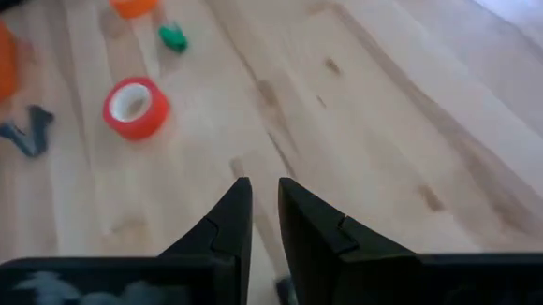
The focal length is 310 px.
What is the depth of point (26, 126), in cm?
35.3
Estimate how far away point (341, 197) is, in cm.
23.8
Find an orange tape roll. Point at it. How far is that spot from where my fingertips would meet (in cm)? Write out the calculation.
Where the fingertips would meet: at (271, 193), depth ≈ 10.9 cm
Orange tape roll: at (136, 103), depth ≈ 31.0 cm
Forward = object depth - fingertip depth = 31.0 - 10.9 = 20.1 cm
Right of the fingertips ≈ -11.8 cm
Down from the fingertips ≈ -5.7 cm
Distance = sqrt(forward^2 + right^2 + down^2) = sqrt(20.1^2 + (-11.8)^2 + (-5.7)^2) = 24.0 cm
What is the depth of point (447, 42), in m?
0.270
